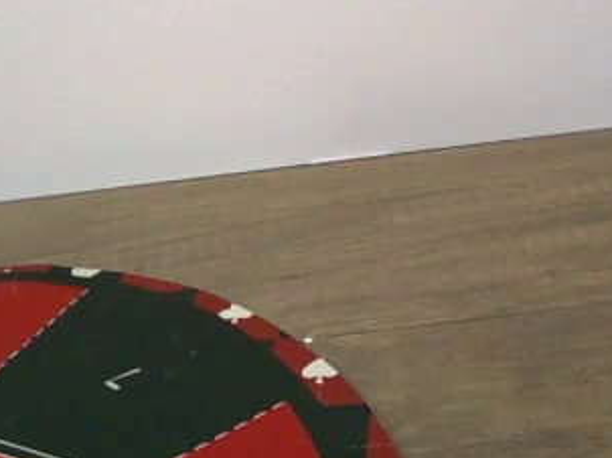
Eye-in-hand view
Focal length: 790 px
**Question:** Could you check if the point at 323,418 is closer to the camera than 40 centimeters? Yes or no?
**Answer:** yes

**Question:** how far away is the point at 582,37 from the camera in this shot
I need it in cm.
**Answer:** about 46 centimeters

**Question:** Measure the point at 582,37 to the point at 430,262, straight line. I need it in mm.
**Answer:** about 197 millimeters

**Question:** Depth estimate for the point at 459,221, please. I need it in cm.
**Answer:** about 39 centimeters

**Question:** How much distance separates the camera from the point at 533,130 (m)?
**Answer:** about 0.50 meters

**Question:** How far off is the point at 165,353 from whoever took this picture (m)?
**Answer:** about 0.34 meters

